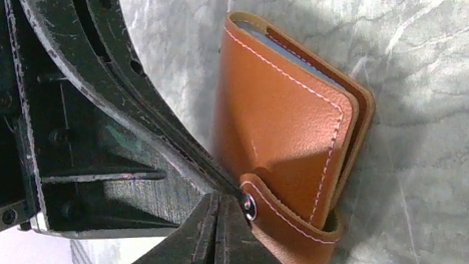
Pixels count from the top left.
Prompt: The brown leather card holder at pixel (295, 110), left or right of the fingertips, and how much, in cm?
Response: right 2.3

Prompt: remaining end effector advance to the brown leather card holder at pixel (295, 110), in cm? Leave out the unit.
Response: 1.2

